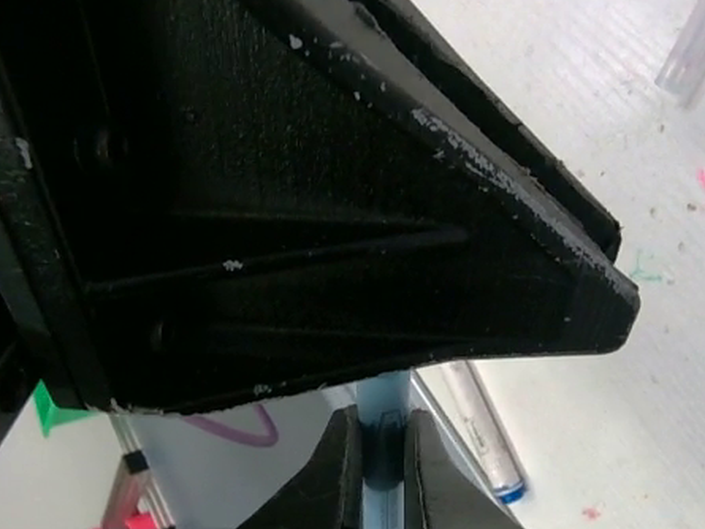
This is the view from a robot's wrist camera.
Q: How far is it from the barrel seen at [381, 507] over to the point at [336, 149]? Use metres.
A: approx. 0.086 metres
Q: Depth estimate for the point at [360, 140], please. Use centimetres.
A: approx. 7.7 centimetres
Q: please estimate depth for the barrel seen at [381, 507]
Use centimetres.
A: approx. 13.2 centimetres
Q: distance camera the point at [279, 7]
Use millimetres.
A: approx. 65 millimetres
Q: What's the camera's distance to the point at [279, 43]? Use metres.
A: approx. 0.070 metres
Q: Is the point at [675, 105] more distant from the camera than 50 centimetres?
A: no
